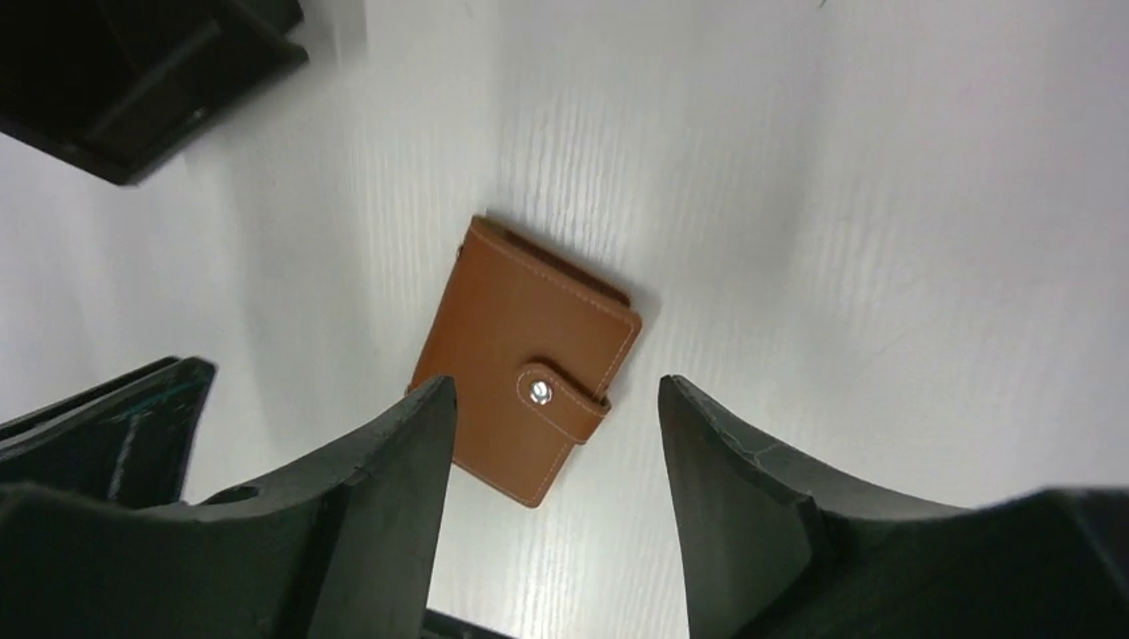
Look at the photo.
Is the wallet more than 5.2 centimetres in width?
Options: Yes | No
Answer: Yes
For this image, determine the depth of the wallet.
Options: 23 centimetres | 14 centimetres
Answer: 23 centimetres
